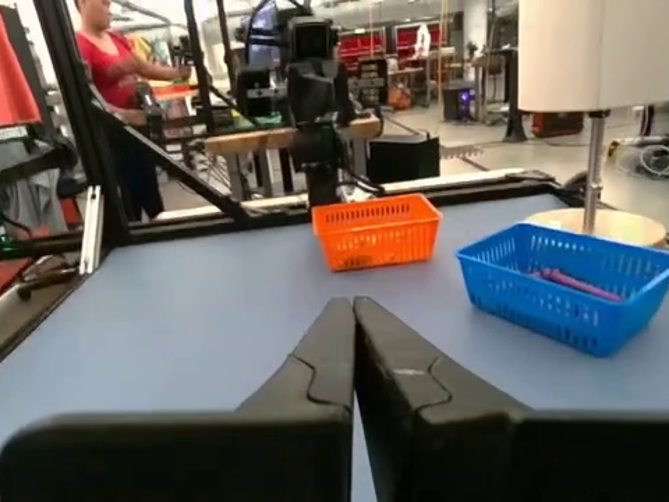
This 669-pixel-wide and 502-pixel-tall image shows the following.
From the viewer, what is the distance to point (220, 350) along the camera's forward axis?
0.44m

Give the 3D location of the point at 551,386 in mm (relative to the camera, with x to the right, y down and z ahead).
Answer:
(160, 101, 344)

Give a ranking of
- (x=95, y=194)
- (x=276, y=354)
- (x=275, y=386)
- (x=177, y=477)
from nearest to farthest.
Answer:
1. (x=177, y=477)
2. (x=275, y=386)
3. (x=276, y=354)
4. (x=95, y=194)

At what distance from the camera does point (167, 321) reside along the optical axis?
0.51m

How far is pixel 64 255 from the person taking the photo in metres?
0.76

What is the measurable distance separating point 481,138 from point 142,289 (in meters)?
3.87

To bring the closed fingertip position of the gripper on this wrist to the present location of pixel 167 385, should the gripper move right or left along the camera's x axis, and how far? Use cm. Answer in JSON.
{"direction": "left", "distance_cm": 15.2}

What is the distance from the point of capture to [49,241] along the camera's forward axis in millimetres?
776

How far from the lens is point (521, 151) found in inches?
146.63

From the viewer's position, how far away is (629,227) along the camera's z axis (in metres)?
0.49

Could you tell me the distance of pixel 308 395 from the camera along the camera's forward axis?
6.2 cm

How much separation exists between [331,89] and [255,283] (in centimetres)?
25.2

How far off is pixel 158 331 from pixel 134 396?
0.11 metres

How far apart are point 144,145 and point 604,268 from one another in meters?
0.69

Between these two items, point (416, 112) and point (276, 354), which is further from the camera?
point (416, 112)

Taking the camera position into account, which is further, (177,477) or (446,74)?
(446,74)

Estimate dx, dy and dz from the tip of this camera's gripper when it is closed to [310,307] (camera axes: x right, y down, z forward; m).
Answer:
(-0.032, 0.044, 0.392)

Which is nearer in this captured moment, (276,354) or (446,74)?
(276,354)

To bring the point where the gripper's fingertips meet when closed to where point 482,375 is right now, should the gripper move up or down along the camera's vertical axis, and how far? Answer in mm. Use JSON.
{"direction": "down", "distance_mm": 80}

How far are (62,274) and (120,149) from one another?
234 millimetres

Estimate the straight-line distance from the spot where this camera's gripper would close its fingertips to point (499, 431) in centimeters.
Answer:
6.6

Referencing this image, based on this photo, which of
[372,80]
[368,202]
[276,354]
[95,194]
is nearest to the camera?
[276,354]

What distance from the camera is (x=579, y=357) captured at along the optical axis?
37.5cm

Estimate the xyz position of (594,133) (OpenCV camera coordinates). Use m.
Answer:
(0.269, -0.123, 0.483)

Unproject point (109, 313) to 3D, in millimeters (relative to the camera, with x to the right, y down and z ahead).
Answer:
(-278, 77, 541)

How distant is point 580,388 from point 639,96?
267 millimetres

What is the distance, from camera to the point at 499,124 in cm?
411.7
